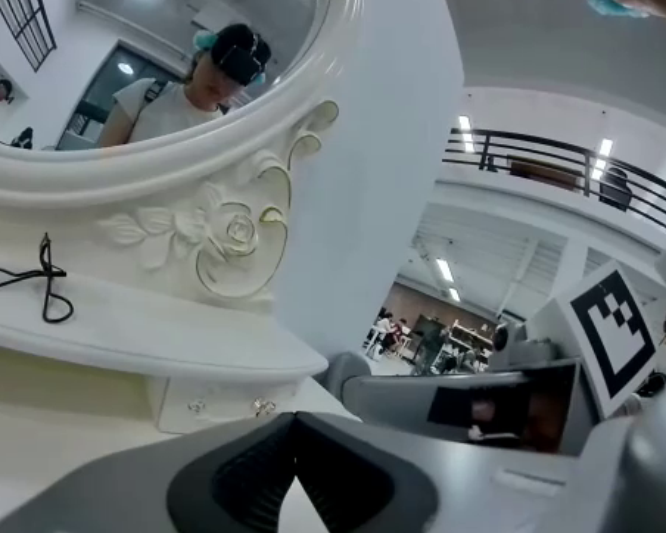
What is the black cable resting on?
A white dressing table ledge
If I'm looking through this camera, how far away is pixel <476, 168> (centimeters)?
267.6
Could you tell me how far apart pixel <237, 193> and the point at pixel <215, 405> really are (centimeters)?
22.5
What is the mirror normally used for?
It is used for looking at your own reflection.
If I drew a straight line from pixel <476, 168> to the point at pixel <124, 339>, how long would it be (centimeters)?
353.3
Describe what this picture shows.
A gripper is in front of a white dressing table with a carved mirror frame, and the mirror reflects a person wearing a headset, with a large indoor space and a railed balcony in the background.
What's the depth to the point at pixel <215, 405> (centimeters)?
14.8
